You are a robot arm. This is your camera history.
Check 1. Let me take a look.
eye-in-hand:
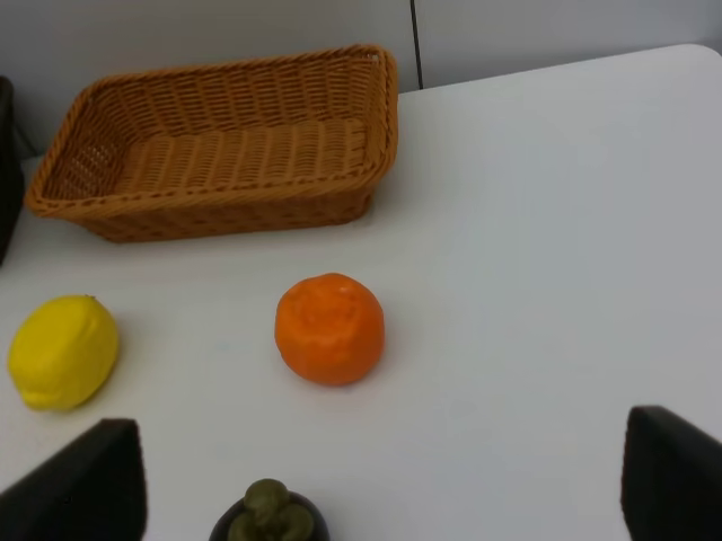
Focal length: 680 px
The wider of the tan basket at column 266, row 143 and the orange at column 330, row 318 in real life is the tan basket.
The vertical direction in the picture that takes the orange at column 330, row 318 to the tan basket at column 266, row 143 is up.
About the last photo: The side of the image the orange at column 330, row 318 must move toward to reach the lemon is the left.
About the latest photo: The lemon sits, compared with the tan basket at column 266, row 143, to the left in the photo.
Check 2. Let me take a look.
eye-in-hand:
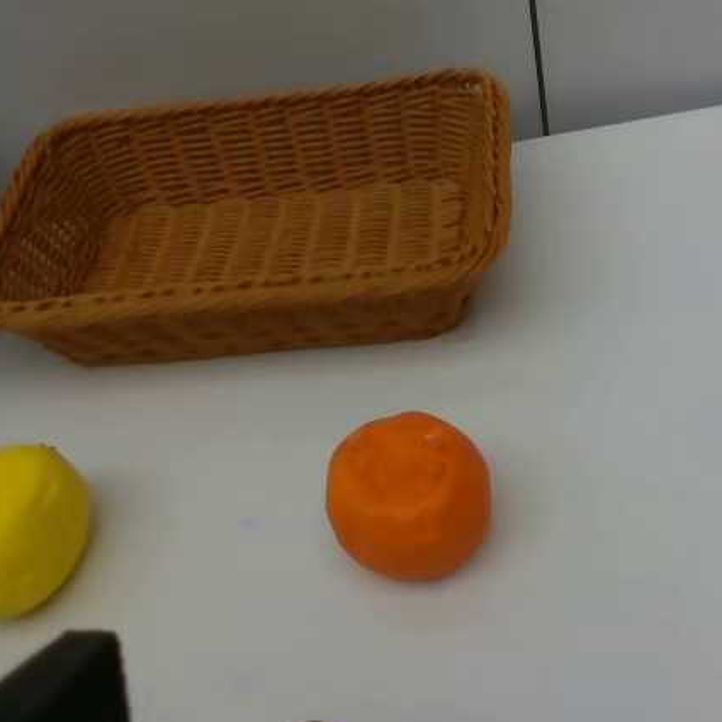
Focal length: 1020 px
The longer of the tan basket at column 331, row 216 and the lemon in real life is the tan basket.
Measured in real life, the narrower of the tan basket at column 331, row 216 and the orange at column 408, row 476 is the orange.
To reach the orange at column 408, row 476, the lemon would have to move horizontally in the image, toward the right.
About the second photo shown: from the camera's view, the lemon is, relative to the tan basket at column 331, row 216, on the left.
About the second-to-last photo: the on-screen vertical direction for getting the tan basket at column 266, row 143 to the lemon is down
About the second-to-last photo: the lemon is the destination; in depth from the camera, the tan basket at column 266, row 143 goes closer
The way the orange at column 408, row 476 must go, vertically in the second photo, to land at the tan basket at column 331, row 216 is up.
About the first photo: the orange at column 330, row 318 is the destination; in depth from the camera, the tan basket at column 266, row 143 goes closer
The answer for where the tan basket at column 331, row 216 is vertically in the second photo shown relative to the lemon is up.
